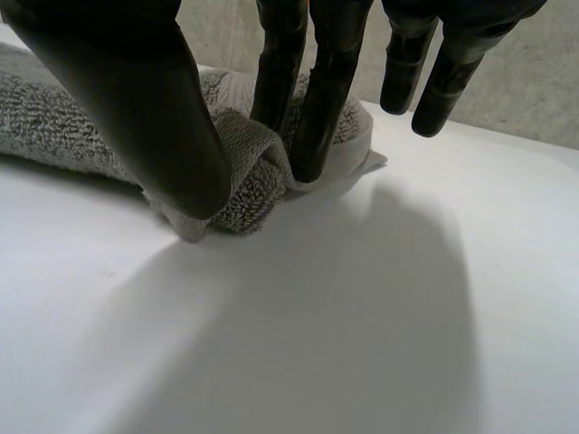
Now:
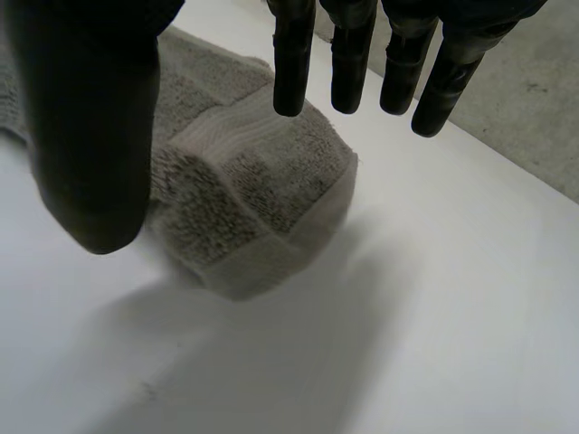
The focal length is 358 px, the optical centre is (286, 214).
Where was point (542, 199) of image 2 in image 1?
[533, 150]
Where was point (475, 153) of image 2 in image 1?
[451, 129]
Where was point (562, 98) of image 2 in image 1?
[503, 52]
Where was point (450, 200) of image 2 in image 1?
[482, 179]
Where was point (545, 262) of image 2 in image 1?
out of view
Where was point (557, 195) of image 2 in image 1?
[539, 143]
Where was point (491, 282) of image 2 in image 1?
out of view
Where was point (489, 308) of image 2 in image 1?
out of view
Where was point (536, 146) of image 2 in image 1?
[497, 105]
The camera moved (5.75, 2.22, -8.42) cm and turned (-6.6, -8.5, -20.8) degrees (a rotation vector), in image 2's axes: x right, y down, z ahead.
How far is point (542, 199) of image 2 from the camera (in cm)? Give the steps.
Match in image 1: (533, 150)
Lens distortion: small
With the camera's turn undone = (533, 150) rotated by (6.6, 8.5, 20.8) degrees = (641, 213)
Disparity in x = 641 - 542 = 99 px
Pixels from centre = 641 - 286 = 355 px
Depth = (focal length * move right - pixels from centre * move ahead) / disparity = (358 * 5.75 - 355 * (-8.42)) / 99 = (2058.5 - (-2989.1)) / 99 = 5047.6 / 99 = 51.0 cm
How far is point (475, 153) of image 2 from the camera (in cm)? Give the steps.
Match in image 1: (451, 129)
Lens distortion: small
With the camera's turn undone = (451, 129) rotated by (6.6, 8.5, 20.8) degrees = (556, 158)
Disparity in x = 556 - 475 = 81 px
Pixels from centre = 556 - 286 = 270 px
Depth = (focal length * move right - pixels from centre * move ahead) / disparity = (358 * 5.75 - 270 * (-8.42)) / 81 = (2058.5 - (-2273.4)) / 81 = 4331.9 / 81 = 53.5 cm
